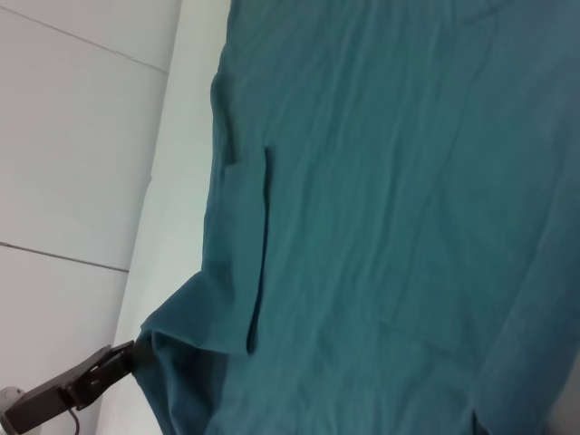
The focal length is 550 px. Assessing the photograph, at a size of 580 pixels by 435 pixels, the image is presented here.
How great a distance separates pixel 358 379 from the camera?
30.5cm

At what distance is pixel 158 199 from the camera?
2.816 feet

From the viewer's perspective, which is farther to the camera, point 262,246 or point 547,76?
point 262,246

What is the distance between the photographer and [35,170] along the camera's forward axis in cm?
88.3

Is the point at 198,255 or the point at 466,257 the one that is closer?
the point at 466,257

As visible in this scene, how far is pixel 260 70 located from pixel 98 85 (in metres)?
0.50

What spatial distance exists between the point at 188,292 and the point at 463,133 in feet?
0.97

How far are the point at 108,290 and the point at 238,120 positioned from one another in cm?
45.8

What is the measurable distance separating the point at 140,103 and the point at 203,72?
0.24 metres

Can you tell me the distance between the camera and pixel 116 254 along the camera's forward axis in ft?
3.05

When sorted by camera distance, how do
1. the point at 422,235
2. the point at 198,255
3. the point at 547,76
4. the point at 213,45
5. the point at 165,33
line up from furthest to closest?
the point at 165,33 → the point at 213,45 → the point at 198,255 → the point at 422,235 → the point at 547,76

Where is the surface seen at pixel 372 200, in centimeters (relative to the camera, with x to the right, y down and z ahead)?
(4.8, -1.2, 34.1)

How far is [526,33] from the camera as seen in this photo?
268 millimetres

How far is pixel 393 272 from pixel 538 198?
92 millimetres

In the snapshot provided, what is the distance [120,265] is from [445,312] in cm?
76.1

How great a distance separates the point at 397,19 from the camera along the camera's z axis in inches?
14.74

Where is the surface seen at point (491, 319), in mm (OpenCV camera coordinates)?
(85, 43, 239)

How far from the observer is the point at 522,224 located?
9.42 inches

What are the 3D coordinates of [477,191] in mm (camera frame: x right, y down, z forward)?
(88, -14, 268)

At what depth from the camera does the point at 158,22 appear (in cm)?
105.7

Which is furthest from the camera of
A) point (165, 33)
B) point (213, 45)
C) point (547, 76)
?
point (165, 33)

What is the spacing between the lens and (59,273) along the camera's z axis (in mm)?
874

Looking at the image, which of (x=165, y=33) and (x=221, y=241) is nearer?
(x=221, y=241)
